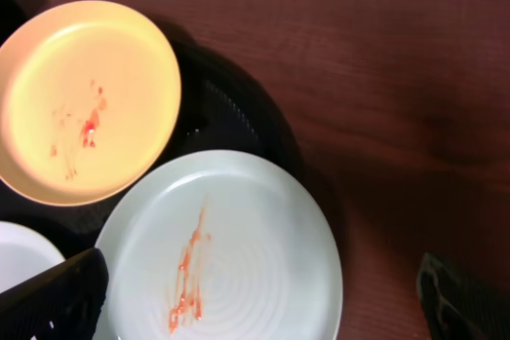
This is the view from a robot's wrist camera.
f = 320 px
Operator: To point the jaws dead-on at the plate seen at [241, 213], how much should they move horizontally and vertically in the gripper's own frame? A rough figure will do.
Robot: The in-plane displacement from the gripper axis to the plate seen at [241, 213] amounts to 0.01 m left and 0.06 m down.
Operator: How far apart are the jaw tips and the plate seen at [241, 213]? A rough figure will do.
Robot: Measured from the fingertips, the plate seen at [241, 213] is 0.14 m away.
